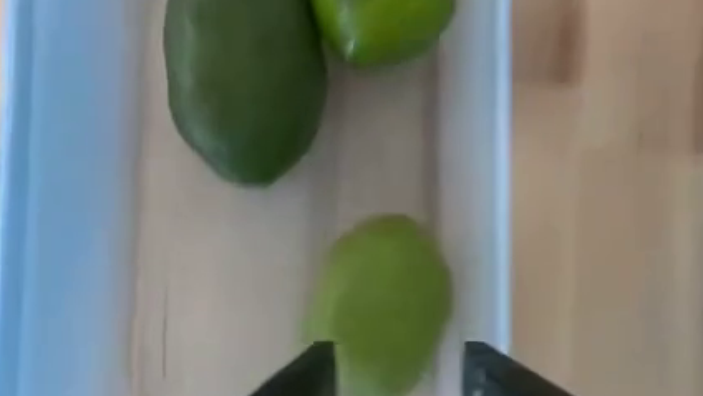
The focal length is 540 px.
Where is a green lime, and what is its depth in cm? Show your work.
Pixel: (383, 12)
Opposite edges: (319, 19), (448, 19)
Apparent span = 448 - 319 = 129 px
True span: about 3.8 cm
Distance = focal length * true span / apparent span = 540 * 3.8 / 129 = 15.9 cm
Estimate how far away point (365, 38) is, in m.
0.15
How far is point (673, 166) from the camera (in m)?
0.19
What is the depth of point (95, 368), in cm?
18.1
